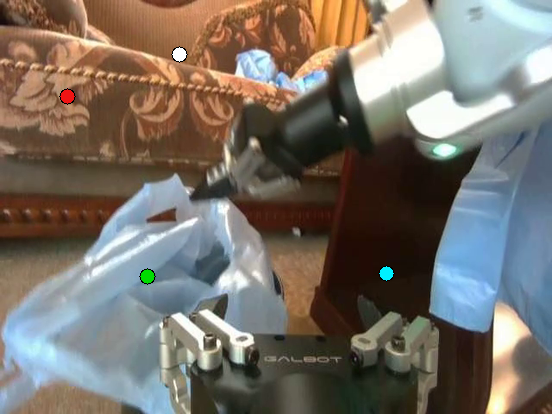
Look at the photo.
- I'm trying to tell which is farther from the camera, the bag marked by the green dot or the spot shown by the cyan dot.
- The spot shown by the cyan dot.
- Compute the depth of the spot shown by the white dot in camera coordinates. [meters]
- Around 1.51 m.
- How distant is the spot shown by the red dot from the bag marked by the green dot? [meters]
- Around 0.52 m.
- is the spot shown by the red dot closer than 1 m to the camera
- Yes.
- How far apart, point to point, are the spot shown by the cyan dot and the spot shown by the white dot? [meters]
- Around 1.33 m.
